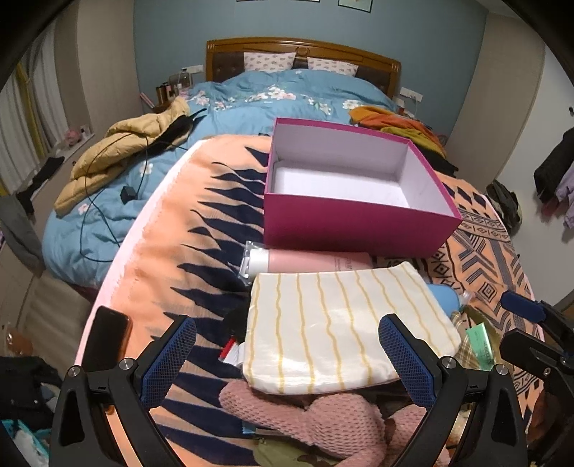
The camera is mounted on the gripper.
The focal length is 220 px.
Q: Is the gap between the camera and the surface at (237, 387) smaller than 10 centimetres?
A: No.
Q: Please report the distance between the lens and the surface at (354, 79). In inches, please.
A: 48.5 inches.
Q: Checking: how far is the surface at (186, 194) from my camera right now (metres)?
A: 0.380 metres.
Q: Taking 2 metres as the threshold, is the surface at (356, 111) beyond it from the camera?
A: No.
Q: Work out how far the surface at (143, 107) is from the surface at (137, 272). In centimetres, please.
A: 274.1 centimetres.
